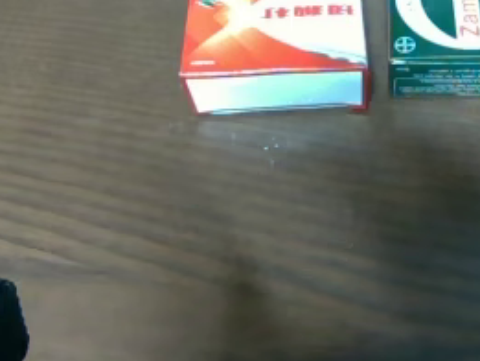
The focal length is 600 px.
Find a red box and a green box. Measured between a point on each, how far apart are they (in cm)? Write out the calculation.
Red box: pixel (276, 56), depth ≈ 22.6 cm
Green box: pixel (473, 35), depth ≈ 22.6 cm
Gap across the image ≈ 7.5 cm
Depth gap = 22.6 − 22.6 = 0.0 cm
Distance = √(gap across the image² + depth gap²) = √(7.5² + 0.0²) = 7.5 cm
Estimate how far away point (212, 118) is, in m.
0.248
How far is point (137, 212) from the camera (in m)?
0.226
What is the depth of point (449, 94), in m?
0.240
